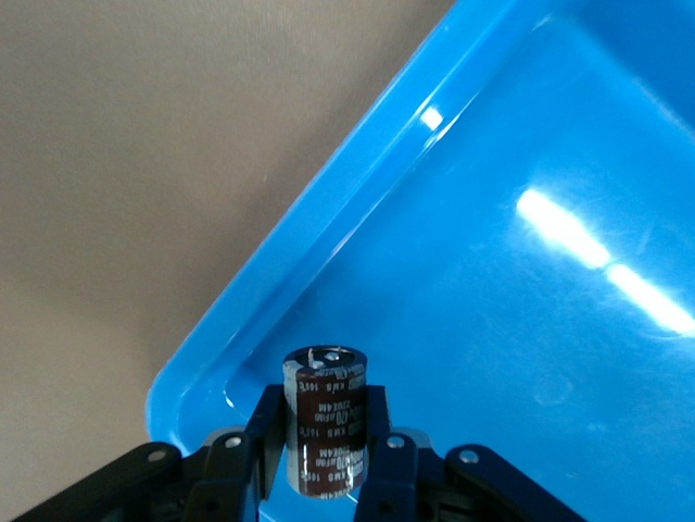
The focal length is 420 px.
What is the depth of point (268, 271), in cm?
14.9
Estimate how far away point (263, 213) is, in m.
0.179
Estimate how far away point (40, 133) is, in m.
0.180
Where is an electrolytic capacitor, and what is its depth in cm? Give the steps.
Pixel: (326, 446)
Endpoints: (323, 345), (329, 499)
Apparent size = sqrt((329 - 323)^2 + (499 - 345)^2) = 154 px
Actual size ≈ 5.2 cm
Depth = focal length * actual size / apparent size = 420 * 5.2 / 154 = 14.2 cm
